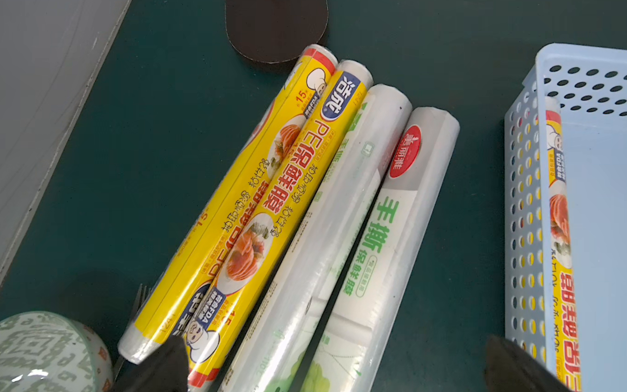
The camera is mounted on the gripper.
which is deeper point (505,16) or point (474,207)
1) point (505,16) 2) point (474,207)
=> 1)
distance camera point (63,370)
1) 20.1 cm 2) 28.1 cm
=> 2)
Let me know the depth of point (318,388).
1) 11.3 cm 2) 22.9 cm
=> 2)
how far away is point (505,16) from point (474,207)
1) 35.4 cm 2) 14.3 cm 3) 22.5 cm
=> 3)
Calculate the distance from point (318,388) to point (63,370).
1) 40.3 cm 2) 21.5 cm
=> 2)
